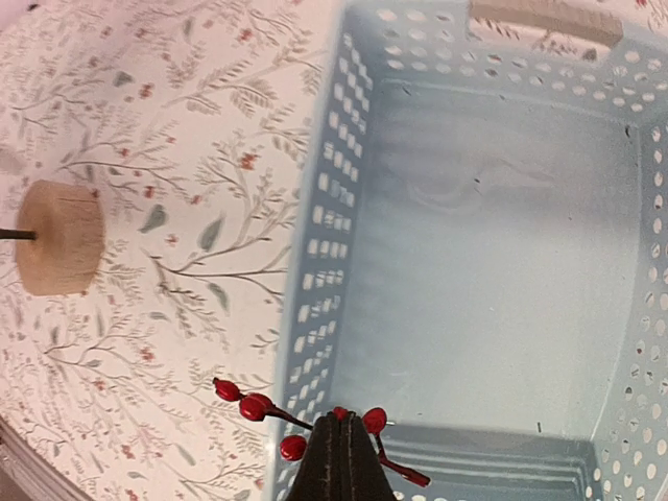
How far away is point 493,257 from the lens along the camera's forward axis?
0.201 m

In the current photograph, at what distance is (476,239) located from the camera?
0.204 m

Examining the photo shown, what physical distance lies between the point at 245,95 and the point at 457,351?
0.234 metres

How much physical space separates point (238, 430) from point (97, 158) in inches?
11.12

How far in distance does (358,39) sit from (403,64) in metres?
0.042

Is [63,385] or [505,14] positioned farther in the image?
[63,385]

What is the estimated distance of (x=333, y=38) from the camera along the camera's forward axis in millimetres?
145

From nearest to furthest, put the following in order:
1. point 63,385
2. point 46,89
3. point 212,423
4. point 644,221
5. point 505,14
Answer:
point 505,14
point 644,221
point 212,423
point 63,385
point 46,89

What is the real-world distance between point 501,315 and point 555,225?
6.6cm

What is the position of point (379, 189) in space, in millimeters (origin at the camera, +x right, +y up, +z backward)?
(27, 37, -220)

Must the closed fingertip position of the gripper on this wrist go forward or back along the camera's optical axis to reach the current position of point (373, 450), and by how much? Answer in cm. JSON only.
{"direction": "back", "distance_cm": 2.0}

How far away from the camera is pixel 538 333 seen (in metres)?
0.192

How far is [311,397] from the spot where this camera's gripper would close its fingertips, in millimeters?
95

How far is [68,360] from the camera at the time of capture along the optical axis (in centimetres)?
29.6

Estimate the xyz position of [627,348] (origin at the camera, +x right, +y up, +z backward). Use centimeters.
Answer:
(18.8, -6.4, -17.0)

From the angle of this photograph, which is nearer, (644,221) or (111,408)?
(644,221)

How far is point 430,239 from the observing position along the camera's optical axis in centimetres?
21.1

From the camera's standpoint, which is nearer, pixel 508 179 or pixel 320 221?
pixel 320 221

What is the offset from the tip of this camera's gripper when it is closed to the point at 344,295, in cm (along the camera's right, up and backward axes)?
(0.4, 2.3, -12.4)

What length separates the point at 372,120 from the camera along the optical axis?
21.8cm

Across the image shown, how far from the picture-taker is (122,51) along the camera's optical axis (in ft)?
0.952

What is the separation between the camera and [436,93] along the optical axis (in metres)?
0.213

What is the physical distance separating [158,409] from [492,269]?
0.939ft

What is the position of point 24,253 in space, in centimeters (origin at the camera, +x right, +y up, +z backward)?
(-29.9, -0.4, -25.1)

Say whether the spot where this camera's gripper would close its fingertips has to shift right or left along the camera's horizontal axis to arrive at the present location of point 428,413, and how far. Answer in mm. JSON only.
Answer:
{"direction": "right", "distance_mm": 58}

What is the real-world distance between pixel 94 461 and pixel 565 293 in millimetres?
478

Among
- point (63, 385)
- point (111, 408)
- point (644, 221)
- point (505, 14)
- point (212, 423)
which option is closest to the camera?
point (505, 14)
